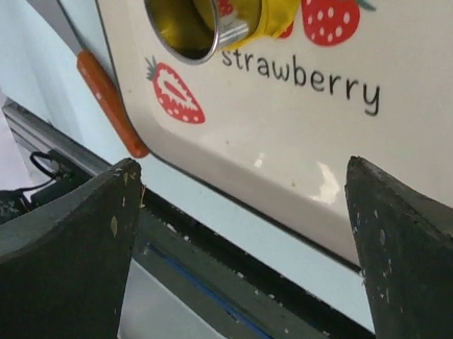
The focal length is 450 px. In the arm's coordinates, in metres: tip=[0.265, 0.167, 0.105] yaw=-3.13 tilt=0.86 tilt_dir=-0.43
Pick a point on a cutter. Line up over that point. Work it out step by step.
Cutter: at (194, 3)
Going straight down, the gripper lands at: (385, 83)
Offset right in the image ≈ -0.119 m
Offset up in the image ≈ 0.011 m
Image right, in the arm's axes = (cos(yaw), sin(yaw)) = (cos(-3.13), sin(-3.13)) = (-1.000, -0.012)
Image up, in the arm's axes = (-sin(yaw), cos(yaw)) = (0.012, -1.000)
Move = offset right × image right + offset up × image up = -0.119 × (-1.000, -0.012) + 0.011 × (0.012, -1.000) = (0.119, -0.010) m
New position = tip + move = (0.265, 0.167) + (0.119, -0.010) = (0.384, 0.157) m
Distance to move = √(0.119² + (-0.010)²) = 0.119 m
Lined up to begin with (within 0.02 m)? 0.119 ≥ 0.02, so no
